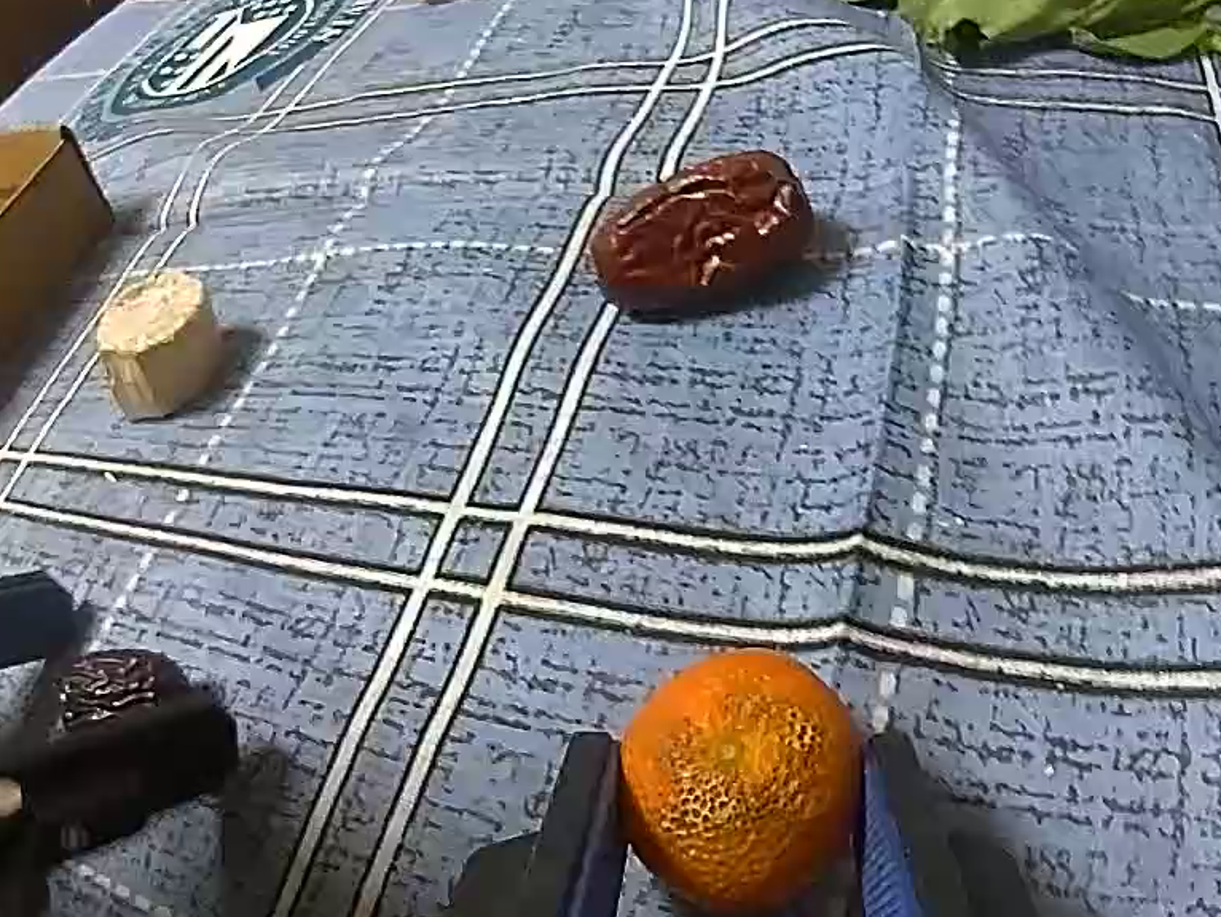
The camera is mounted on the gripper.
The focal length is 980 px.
Query: How wide do my fingers need to spread to hold the orange near (738, 764)? Measure in inches. Roughly is fine.
Result: 1
Query: Say which is more distant from the camera: the red date near (703, 238) or the orange near (738, 764).
Result: red date
Query: Jaw opening for the red date near (703, 238)? Measure in inches. Roughly is fine.
Result: 1
Query: Give the 3D distance separating the orange near (738, 764) and the red date near (703, 238). Measure in inches. Roughly is fine.
Result: 4
